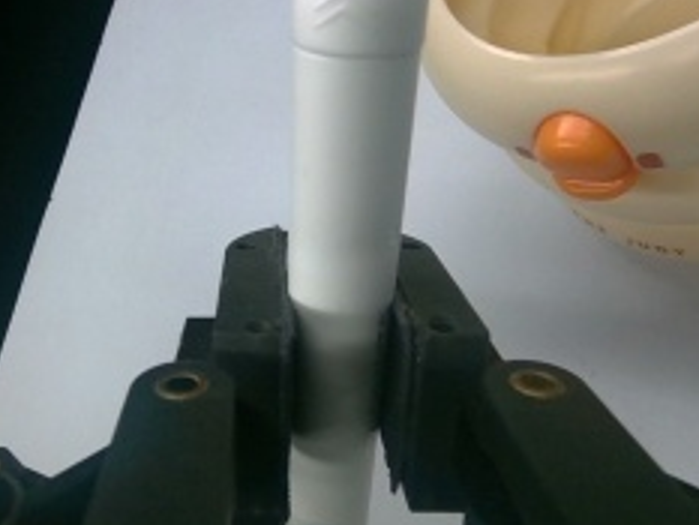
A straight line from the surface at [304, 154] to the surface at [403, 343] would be 3 centimetres long.
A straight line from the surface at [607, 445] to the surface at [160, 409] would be 4 centimetres long.
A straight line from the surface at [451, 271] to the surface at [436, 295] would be 15 centimetres long.
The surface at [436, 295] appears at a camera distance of 9 centimetres.
